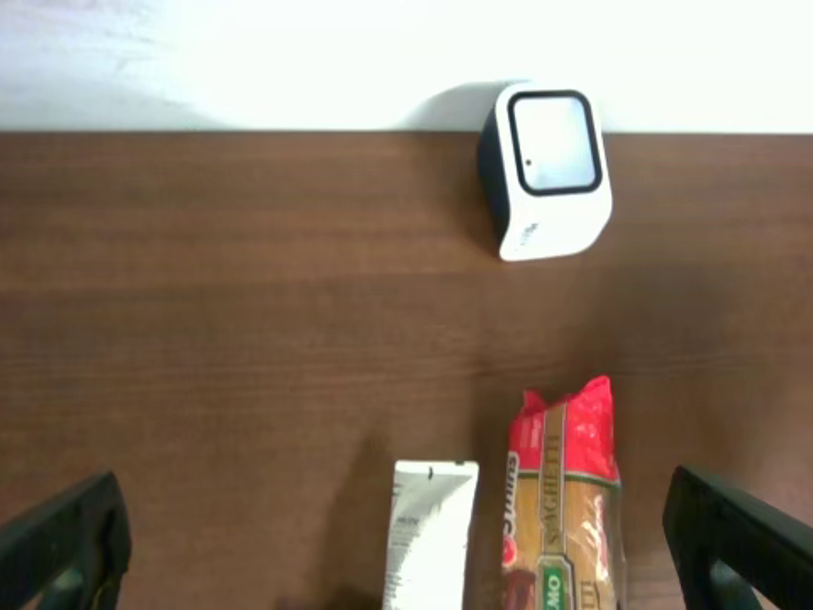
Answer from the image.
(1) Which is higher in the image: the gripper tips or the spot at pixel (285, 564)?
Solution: In the image, the gripper tips appear higher than the spot at pixel (285, 564).
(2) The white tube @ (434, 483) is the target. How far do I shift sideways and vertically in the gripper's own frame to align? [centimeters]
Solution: It's 2.1 cm right and 18.0 cm down.
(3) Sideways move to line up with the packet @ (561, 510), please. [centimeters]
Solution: Close to 10.2 cm right.
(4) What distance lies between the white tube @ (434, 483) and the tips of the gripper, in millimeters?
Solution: I estimate 264 mm.
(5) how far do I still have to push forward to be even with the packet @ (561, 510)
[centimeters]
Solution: That'd be 18.5 cm.
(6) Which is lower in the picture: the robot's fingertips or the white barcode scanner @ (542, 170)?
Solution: The robot's fingertips are lower in the picture.
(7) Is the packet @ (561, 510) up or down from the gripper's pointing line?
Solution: Shift down.
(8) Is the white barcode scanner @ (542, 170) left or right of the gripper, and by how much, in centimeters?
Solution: Estimate: 11.3 cm right.
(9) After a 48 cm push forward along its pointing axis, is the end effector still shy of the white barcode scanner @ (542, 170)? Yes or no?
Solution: no
